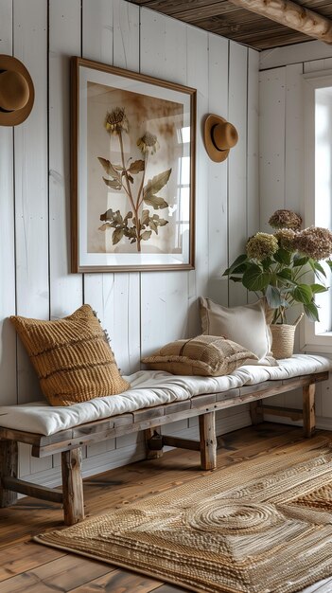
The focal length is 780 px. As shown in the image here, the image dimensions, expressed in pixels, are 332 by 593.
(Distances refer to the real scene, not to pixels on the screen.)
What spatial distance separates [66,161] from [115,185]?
344 mm

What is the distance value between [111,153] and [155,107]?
46 cm

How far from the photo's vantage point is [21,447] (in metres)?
3.63

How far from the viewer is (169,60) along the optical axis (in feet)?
14.4

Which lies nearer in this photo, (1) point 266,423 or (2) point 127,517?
(2) point 127,517

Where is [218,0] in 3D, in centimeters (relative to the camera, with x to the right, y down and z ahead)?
(27, -156, 411)

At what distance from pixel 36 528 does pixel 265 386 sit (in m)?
1.62

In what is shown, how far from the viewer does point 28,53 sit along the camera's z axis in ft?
11.7

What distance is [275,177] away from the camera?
511 centimetres

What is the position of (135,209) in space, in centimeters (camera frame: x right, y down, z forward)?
(-16, -46, 416)

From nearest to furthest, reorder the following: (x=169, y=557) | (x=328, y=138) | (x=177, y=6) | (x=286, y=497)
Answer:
1. (x=169, y=557)
2. (x=286, y=497)
3. (x=177, y=6)
4. (x=328, y=138)

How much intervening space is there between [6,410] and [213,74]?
8.20ft

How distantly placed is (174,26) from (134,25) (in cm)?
36

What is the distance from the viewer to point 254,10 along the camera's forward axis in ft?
12.8

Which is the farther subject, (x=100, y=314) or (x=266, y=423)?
(x=266, y=423)

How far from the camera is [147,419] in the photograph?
355cm

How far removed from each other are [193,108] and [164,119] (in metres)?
0.30

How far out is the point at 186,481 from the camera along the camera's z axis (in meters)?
3.83

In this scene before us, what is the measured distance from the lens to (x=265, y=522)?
10.5 ft

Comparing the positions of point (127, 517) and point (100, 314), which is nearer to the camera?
point (127, 517)

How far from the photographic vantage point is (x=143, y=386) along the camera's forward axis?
3.74 metres

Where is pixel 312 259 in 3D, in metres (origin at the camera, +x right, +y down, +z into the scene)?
(0.87, -0.22, 4.64)

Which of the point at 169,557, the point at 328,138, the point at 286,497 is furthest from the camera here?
the point at 328,138
